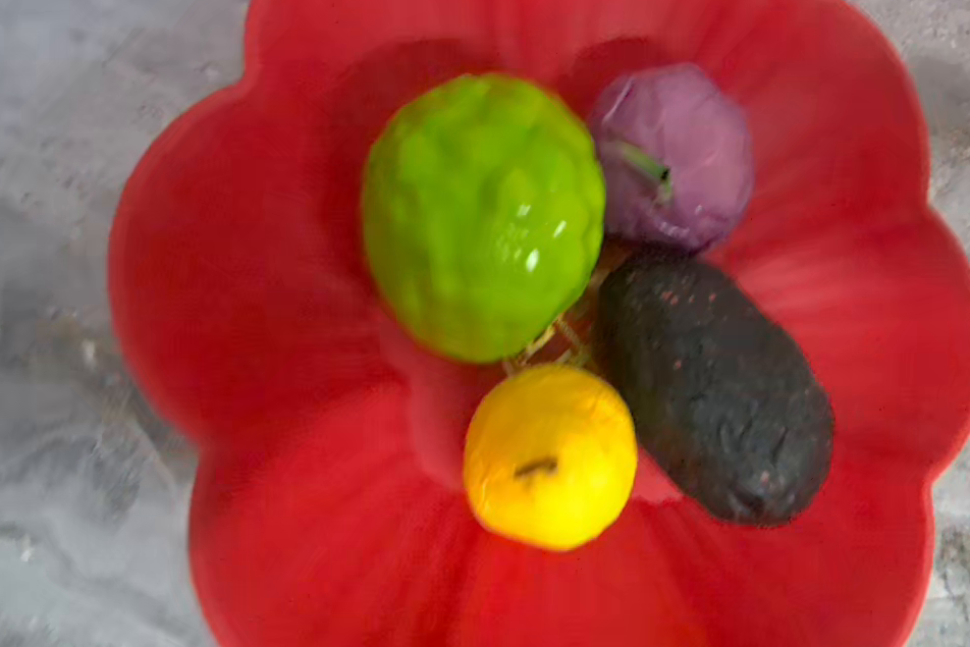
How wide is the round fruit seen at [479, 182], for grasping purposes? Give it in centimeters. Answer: 6.3 cm
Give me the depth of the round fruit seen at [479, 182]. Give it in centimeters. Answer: 16.4 cm
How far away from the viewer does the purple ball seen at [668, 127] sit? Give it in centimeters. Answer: 19.9 cm
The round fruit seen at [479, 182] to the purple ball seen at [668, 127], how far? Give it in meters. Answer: 0.065 m
